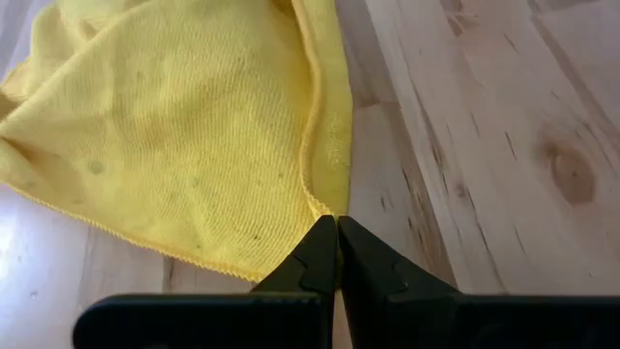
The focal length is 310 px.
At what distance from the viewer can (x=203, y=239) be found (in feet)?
0.48

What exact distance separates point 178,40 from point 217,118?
0.05m

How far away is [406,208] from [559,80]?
4.34 inches

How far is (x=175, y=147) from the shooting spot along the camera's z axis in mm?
161

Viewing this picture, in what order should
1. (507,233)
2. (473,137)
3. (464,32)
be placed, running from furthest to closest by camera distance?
(464,32) → (473,137) → (507,233)

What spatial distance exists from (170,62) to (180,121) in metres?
0.03

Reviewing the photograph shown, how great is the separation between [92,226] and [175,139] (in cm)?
6.7

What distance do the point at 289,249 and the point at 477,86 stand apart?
133mm

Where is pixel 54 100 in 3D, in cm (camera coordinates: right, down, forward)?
(-13.9, -4.1, 16.7)

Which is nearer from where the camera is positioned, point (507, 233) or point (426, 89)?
point (507, 233)

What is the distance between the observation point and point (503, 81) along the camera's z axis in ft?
0.56

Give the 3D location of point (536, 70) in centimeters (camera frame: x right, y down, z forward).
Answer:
(12.2, -5.8, 16.9)

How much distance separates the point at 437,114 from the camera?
0.17 m

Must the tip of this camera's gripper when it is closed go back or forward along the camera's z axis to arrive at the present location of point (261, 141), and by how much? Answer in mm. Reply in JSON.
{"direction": "forward", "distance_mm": 42}

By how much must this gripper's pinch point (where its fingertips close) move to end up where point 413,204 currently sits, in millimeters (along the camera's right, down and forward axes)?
(38, -6, 40)

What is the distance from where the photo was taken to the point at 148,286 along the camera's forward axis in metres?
0.15

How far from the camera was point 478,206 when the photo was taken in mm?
145

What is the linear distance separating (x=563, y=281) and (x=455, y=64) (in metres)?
0.12

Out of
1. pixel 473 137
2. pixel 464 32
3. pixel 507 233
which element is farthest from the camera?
pixel 464 32

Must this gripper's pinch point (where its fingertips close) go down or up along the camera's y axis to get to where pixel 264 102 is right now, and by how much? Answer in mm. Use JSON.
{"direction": "up", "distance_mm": 56}

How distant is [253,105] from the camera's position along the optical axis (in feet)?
0.50

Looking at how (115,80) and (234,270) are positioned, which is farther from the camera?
(115,80)

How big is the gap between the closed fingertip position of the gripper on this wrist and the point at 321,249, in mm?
34

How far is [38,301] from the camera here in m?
0.15

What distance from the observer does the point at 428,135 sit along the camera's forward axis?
0.533 feet

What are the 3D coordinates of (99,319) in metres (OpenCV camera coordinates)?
(-0.023, 0.015, 0.034)

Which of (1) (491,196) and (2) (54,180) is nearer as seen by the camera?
(1) (491,196)
